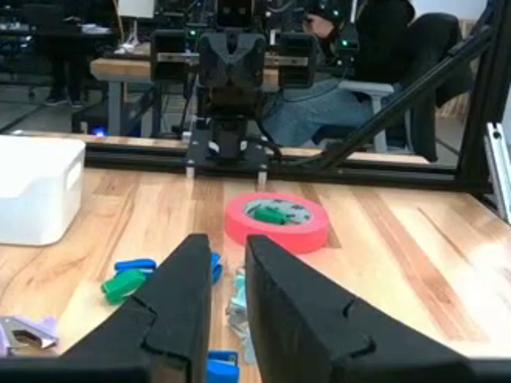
Quick check: if the gripper pushes 21cm straight ahead, do the fingertips stop short of the white bin located at column 30, row 202? (yes/no)
=> Yes
The red-pink tape roll: which way does the white bin located at column 30, row 202 have to move to get there, right or left?
=> Right
